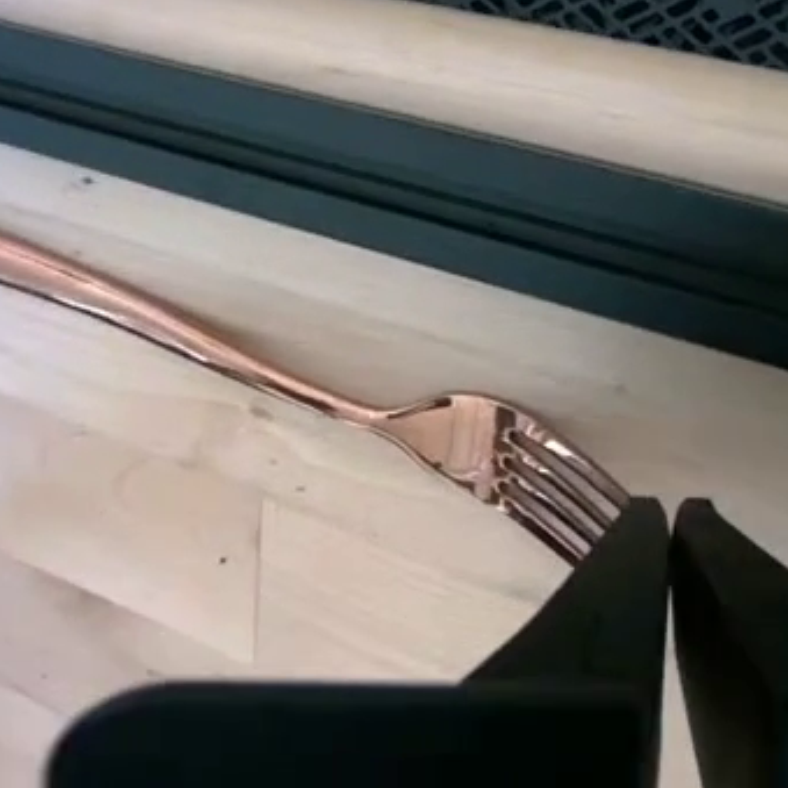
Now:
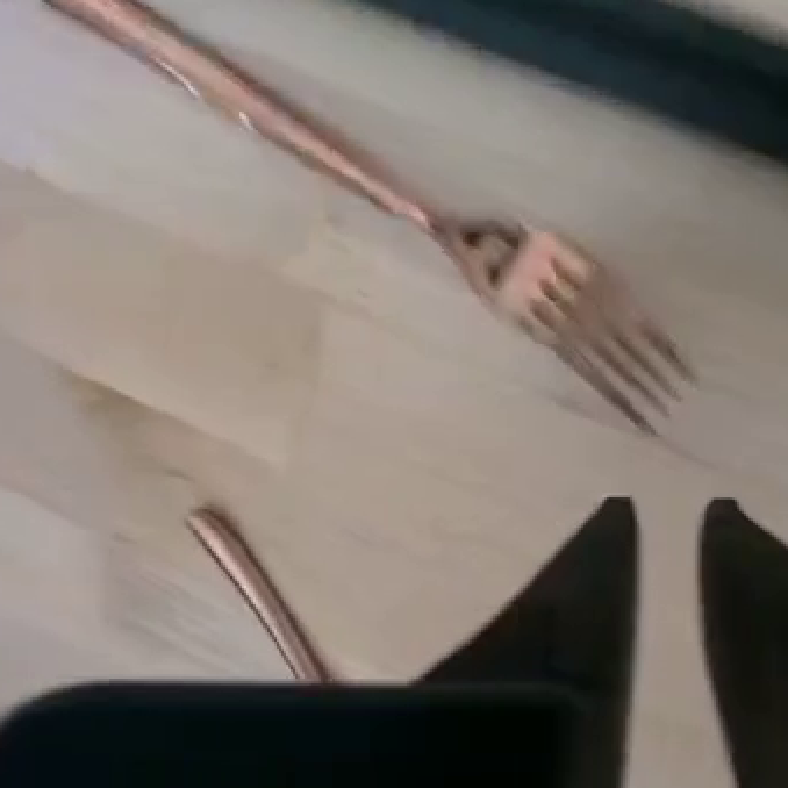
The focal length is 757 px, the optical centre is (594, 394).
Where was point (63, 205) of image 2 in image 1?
[17, 415]
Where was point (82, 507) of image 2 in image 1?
[75, 707]
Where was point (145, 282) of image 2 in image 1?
[97, 485]
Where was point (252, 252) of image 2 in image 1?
[186, 451]
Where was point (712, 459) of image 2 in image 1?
hidden
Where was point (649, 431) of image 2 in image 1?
hidden
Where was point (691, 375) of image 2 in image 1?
hidden
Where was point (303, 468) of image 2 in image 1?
[267, 668]
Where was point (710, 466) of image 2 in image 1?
hidden
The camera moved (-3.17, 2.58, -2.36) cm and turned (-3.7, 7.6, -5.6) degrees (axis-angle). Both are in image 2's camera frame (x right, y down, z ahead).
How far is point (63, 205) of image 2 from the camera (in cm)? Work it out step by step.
In image 1: (17, 415)
Lens distortion: small
With the camera's turn undone = (17, 415) rotated by (3.7, -7.6, 5.6) degrees = (-159, 297)
Parallax in x = -159 - 63 = -222 px
Pixels from centre = -159 - 594 = -753 px
Depth = (focal length · move right - pixels from centre · move ahead) / parallax = (757 · (-3.17) - (-753) · (-2.36)) / (-222) = (-2399.69 - 1777.08) / (-222) = -4176.77 / (-222) = 18.8 cm
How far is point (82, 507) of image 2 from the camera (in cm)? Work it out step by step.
In image 1: (75, 707)
Lens distortion: small
With the camera's turn undone = (75, 707) rotated by (3.7, -7.6, 5.6) degrees = (-103, 621)
Parallax in x = -103 - 82 = -185 px
Pixels from centre = -103 - 594 = -697 px
Depth = (focal length · move right - pixels from centre · move ahead) / parallax = (757 · (-3.17) - (-697) · (-2.36)) / (-185) = (-2399.69 - 1644.92) / (-185) = -4044.61 / (-185) = 21.9 cm
